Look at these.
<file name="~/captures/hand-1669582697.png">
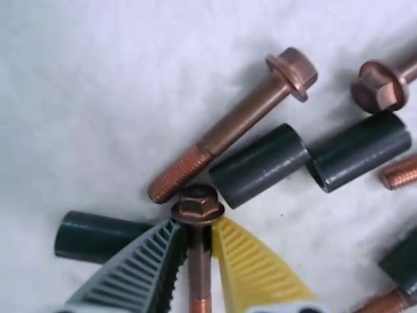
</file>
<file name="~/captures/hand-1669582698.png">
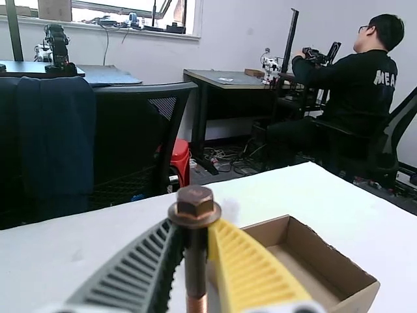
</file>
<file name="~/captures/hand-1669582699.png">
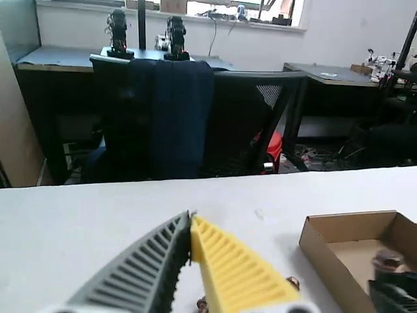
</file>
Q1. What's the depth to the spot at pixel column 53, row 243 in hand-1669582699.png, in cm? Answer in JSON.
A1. {"result_cm": 37.7}

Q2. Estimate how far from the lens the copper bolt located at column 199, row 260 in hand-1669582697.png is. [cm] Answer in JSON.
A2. {"result_cm": 11.2}

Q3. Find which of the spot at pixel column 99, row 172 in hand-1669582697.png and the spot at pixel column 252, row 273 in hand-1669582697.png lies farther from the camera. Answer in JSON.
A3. {"result": "spot at pixel column 99, row 172 in hand-1669582697.png"}

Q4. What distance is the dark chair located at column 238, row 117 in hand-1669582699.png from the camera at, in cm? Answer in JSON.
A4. {"result_cm": 66.7}

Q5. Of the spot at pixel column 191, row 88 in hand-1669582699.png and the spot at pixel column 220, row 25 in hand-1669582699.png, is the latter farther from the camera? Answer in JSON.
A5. {"result": true}

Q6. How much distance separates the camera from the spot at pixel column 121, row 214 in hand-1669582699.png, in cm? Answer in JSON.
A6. {"result_cm": 43.6}

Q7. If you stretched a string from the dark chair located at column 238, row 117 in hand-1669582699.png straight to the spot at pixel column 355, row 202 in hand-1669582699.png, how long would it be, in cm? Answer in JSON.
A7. {"result_cm": 29.7}

